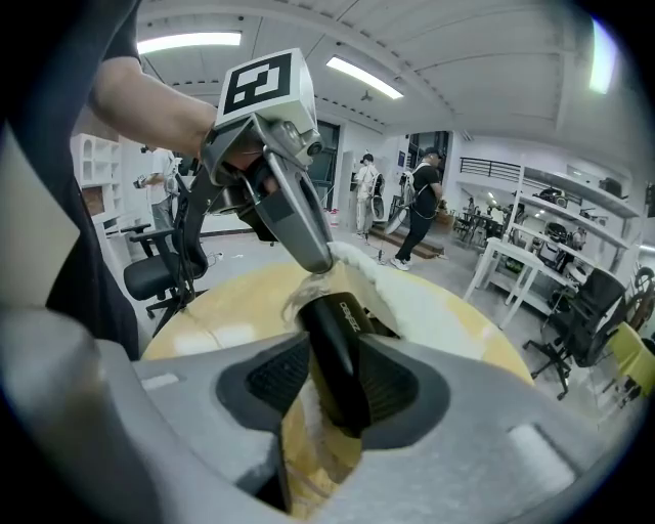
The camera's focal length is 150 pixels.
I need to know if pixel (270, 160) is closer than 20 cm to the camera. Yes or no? Yes.
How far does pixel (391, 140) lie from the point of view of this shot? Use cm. That's 361.0 cm.
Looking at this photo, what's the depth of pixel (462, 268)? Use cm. Roughly 231.6 cm from the viewpoint.
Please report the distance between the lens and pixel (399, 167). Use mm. Estimated at 4057 mm.
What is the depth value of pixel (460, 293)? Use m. Its depth is about 1.626 m.
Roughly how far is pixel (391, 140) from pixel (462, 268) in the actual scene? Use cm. approx 380.5 cm
